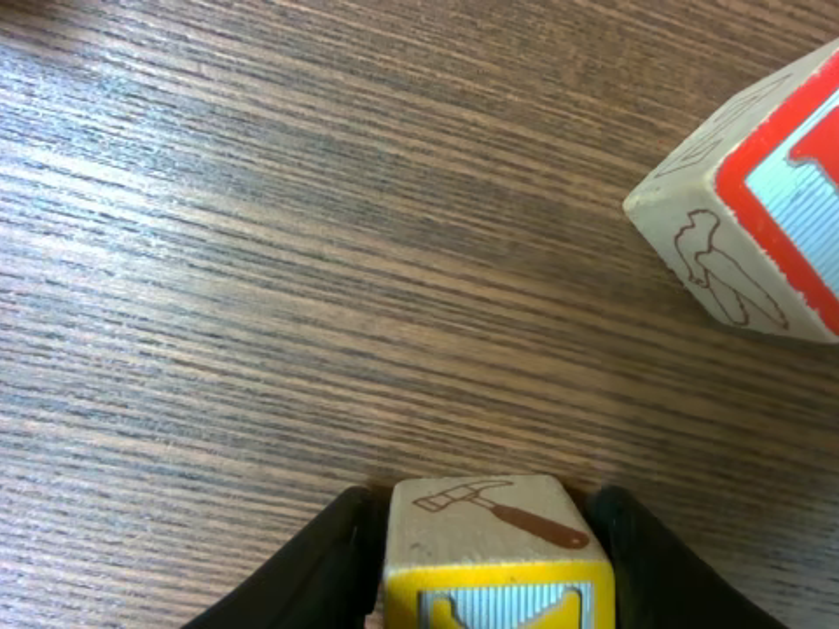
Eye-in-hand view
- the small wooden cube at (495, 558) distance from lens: 7.1 cm.
